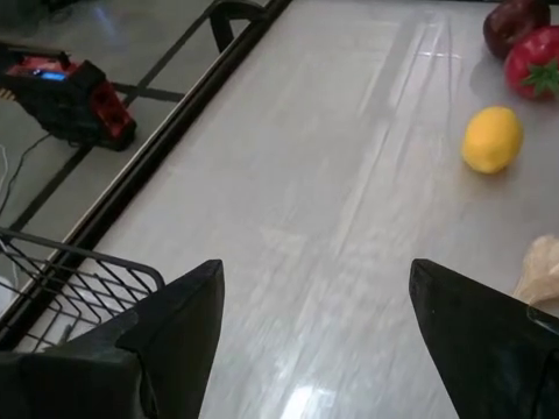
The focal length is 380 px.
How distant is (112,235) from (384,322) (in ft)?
0.99

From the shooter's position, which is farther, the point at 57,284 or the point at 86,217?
the point at 86,217

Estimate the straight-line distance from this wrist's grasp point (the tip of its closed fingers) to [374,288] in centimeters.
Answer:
23.5

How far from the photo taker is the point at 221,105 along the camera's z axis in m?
0.52

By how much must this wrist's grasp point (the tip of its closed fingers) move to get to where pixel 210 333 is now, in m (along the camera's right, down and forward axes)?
(-0.028, 0.010, -0.018)

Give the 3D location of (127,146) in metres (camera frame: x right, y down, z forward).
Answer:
(-0.730, -0.305, 1.814)

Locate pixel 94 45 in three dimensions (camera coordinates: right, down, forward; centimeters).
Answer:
(-122.5, -108.5, 250.0)

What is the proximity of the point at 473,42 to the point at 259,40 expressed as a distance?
1.007ft

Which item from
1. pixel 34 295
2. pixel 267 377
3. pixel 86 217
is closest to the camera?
pixel 267 377

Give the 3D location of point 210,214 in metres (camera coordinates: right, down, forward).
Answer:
(-0.075, 0.006, 0.410)

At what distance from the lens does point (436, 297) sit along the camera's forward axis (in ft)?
0.29

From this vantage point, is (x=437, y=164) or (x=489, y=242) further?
(x=437, y=164)

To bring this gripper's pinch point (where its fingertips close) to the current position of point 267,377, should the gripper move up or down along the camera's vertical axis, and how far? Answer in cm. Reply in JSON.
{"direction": "down", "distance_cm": 11.5}

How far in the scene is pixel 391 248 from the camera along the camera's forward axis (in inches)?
13.63

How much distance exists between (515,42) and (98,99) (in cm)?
160.8

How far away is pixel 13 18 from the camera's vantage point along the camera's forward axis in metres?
2.94

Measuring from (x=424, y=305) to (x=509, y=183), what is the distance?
32.7 centimetres

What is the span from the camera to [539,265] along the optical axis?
0.912 ft

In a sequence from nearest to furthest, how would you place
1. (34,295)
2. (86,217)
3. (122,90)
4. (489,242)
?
1. (489,242)
2. (34,295)
3. (86,217)
4. (122,90)

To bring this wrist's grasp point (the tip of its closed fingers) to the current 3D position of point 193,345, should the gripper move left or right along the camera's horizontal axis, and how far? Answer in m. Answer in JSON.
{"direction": "left", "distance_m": 0.029}

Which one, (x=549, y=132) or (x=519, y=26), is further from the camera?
(x=519, y=26)

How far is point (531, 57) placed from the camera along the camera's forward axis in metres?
0.38

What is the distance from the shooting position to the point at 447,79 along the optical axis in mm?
460

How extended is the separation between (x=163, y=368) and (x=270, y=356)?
262 mm

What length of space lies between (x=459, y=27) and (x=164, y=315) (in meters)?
0.58

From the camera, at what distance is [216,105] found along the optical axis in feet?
1.70

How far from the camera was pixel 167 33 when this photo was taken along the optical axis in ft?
7.91
